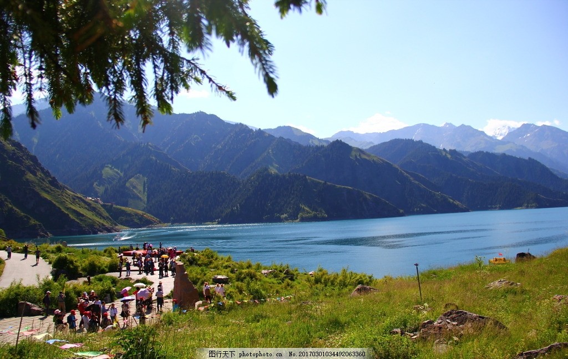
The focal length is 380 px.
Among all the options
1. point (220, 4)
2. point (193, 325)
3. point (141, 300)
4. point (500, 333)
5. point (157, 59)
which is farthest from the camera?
point (141, 300)

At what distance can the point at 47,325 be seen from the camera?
16281 mm

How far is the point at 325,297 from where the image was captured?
19781 millimetres

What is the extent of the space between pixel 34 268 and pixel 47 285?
11055mm

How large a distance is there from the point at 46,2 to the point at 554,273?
21355 millimetres

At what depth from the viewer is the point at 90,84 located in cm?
357

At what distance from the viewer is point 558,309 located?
9.88 m

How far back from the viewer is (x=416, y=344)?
8.84 metres

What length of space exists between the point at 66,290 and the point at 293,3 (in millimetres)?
22283

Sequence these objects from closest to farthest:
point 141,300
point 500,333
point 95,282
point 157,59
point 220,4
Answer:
point 220,4 → point 157,59 → point 500,333 → point 141,300 → point 95,282

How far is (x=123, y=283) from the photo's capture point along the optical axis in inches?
1006

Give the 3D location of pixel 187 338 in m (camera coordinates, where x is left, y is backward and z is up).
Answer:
(2.58, -10.17, -4.24)

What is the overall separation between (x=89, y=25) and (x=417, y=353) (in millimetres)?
8460

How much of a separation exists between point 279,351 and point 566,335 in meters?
6.07

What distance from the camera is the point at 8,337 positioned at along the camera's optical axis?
12.3m

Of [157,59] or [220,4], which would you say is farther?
[157,59]

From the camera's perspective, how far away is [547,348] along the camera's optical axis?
7.09 meters

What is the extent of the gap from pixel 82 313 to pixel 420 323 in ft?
48.5

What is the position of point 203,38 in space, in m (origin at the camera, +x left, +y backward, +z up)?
(0.61, -2.90, 1.07)

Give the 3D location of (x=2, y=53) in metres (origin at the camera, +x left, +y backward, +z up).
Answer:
(2.19, -2.97, 0.98)

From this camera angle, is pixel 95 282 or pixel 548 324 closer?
pixel 548 324

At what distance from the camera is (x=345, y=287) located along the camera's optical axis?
2484cm

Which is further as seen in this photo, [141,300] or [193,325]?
[141,300]
